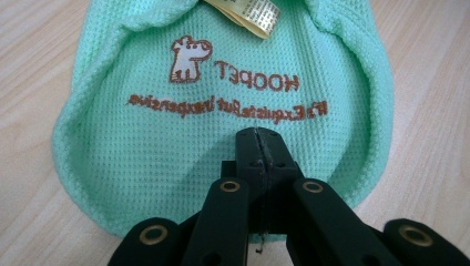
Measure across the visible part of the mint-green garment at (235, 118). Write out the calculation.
Actual size ≈ 14.8 cm
Opposite edges: (60, 118), (392, 118)
Size in pixels = 392 - 60 = 332 px
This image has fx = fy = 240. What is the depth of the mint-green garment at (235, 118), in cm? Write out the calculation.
Depth = focal length × actual size / size in pixels = 240 × 14.8 / 332 = 10.7 cm
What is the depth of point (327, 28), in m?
0.129
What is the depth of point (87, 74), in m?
0.092
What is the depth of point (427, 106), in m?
0.130
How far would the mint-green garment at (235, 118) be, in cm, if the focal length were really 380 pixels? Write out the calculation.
Depth = focal length × actual size / size in pixels = 380 × 14.8 / 332 = 16.9 cm
